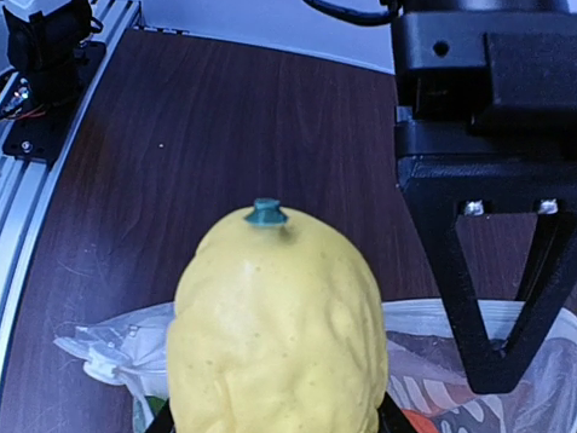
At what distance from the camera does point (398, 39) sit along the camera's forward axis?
0.077 m

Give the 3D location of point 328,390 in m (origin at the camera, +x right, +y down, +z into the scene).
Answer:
(0.007, 0.029, 0.064)

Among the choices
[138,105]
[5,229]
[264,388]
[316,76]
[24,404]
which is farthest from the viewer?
[316,76]

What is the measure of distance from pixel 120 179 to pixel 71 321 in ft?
0.508

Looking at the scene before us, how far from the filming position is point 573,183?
8.8 centimetres

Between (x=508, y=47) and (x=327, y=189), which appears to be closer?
(x=508, y=47)

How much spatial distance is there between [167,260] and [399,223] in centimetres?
25.6

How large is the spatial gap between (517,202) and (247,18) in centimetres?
57.4

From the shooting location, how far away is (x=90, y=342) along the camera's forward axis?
316mm

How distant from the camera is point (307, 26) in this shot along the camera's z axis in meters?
0.575

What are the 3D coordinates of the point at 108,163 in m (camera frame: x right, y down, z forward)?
(-0.193, -0.055, 0.408)

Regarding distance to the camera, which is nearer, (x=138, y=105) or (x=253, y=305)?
(x=253, y=305)

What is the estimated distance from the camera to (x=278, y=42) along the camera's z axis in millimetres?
608

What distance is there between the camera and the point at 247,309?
0.215ft

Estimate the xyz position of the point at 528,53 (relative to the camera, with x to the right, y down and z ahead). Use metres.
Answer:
(0.048, -0.032, 0.068)

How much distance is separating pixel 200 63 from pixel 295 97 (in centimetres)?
13.5

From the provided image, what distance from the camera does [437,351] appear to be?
12.5 cm

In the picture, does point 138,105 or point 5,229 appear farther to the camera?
point 138,105

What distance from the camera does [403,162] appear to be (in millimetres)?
101

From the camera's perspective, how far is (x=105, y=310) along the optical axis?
0.338 metres

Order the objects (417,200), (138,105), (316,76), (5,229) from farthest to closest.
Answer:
(316,76)
(138,105)
(5,229)
(417,200)

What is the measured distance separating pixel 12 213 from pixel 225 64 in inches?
12.85

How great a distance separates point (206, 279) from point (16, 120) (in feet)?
1.492
